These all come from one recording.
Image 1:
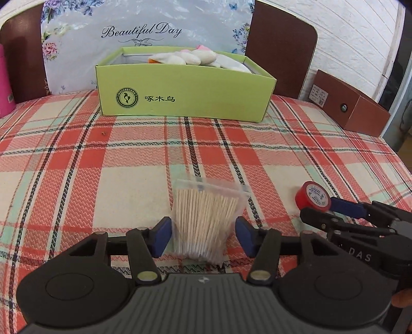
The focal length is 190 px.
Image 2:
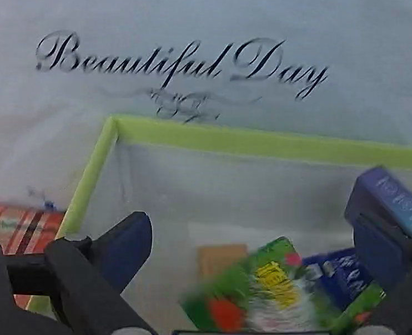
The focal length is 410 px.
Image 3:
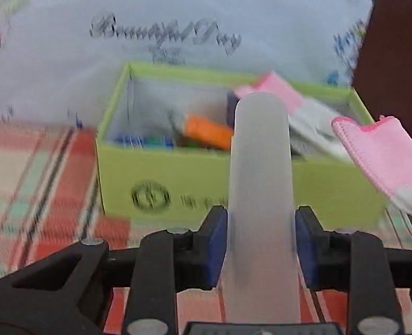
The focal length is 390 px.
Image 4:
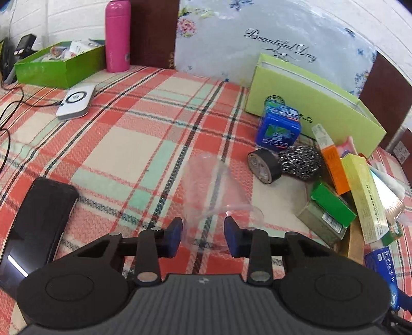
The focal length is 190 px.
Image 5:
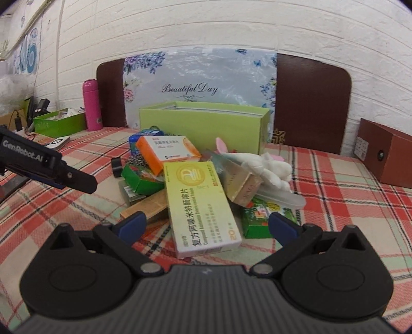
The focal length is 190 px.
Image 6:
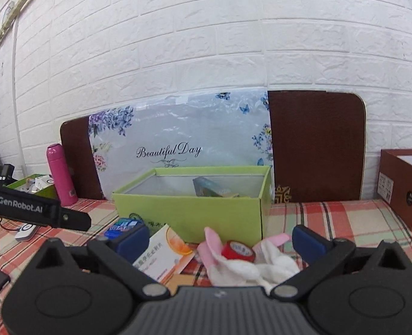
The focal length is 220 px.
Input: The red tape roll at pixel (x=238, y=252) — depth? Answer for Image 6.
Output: 28.7 centimetres
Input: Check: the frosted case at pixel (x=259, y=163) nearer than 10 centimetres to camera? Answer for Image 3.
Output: no
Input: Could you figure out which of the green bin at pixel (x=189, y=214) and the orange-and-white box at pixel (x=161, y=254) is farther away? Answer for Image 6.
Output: the green bin
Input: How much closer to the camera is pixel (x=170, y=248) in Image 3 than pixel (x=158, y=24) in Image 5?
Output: 37.6 centimetres
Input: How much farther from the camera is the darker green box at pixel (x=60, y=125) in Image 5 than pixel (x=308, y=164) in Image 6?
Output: 7.8 centimetres
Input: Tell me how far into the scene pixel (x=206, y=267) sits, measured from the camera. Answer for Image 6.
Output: 29.9 centimetres
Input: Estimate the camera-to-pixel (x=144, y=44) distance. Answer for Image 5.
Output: 51.4 centimetres
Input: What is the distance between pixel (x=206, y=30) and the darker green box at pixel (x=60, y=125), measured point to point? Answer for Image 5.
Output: 57.0 centimetres
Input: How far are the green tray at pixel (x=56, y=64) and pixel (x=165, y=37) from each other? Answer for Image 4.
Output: 26.4 centimetres
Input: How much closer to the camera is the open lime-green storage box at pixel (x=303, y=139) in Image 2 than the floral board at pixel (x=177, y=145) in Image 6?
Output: 26.5 centimetres
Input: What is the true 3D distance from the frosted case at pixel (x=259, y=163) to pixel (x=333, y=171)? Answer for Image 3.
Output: 18.3 centimetres
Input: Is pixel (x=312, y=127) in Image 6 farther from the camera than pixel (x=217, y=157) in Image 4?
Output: yes
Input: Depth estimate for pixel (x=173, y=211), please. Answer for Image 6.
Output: 35.8 centimetres
